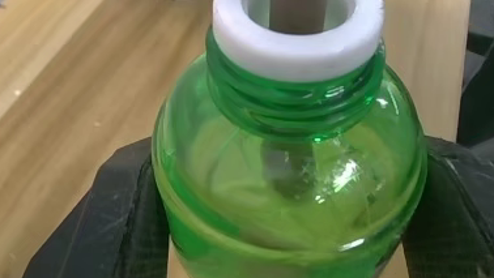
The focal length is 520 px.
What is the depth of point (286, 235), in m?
0.070
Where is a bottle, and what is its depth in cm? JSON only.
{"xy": [289, 162], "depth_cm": 6.8}
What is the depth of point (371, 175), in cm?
7.0
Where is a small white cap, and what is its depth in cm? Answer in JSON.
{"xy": [324, 55], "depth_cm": 5.9}
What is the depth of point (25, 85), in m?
0.296
